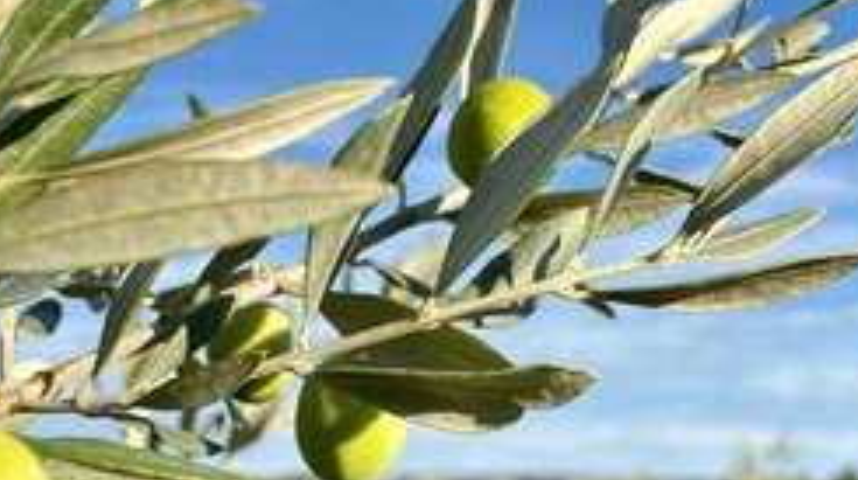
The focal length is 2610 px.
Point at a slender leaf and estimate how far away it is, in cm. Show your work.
Pixel: (239, 127)
Endpoints: (64, 173), (386, 85)
Span in the image = √((386 - 64)² + (173 - 85)²) = 334 px
True span ≈ 4.2 cm
Distance from the camera = focal length × true span / span in the image = 2610 × 4.2 / 334 = 32.8 cm
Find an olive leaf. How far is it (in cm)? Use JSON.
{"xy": [155, 215], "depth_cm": 30.2}
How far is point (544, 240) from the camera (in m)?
0.398
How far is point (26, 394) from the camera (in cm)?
37.5
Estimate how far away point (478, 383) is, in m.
0.368
